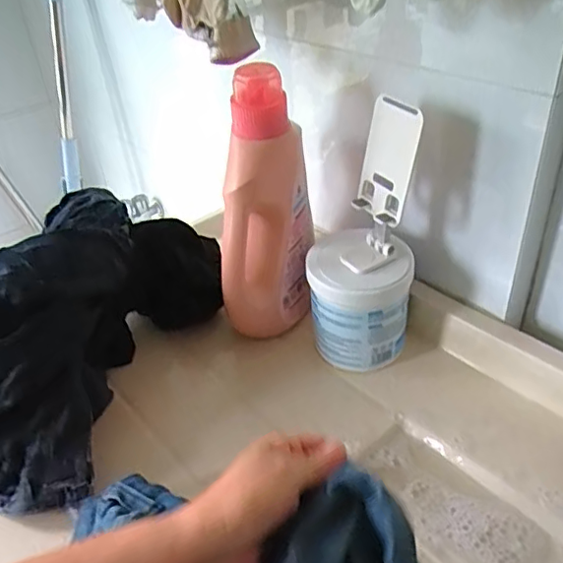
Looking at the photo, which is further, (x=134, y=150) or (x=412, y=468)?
(x=134, y=150)

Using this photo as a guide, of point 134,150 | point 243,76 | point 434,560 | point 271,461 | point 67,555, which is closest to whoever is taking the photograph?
point 67,555

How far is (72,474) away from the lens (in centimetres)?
53.0

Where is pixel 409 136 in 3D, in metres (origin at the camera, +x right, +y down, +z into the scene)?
(0.117, -0.133, 0.525)

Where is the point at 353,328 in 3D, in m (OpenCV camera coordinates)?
(0.077, 0.050, 0.612)

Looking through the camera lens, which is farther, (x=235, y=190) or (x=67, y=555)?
(x=235, y=190)

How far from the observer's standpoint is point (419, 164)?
1.987ft

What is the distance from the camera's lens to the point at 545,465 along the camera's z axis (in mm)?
543

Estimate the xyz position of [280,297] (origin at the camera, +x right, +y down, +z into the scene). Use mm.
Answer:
(-2, 19, 671)

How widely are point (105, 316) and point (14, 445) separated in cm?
15.0

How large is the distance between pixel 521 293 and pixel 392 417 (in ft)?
0.634

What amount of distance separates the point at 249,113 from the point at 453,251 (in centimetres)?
26.4

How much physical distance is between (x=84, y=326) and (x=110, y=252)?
0.083 meters

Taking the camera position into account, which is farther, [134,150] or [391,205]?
[134,150]

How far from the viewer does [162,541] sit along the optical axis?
0.334m

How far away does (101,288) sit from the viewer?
1.911ft

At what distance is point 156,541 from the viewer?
333 mm

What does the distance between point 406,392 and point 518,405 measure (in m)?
0.114

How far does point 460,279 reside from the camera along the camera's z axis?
638 millimetres

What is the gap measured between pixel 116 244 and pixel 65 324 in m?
0.107

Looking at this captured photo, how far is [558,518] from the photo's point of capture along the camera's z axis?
506 mm

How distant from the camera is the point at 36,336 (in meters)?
0.525

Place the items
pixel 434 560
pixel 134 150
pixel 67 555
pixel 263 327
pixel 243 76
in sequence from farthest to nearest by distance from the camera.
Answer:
pixel 134 150 → pixel 263 327 → pixel 243 76 → pixel 434 560 → pixel 67 555
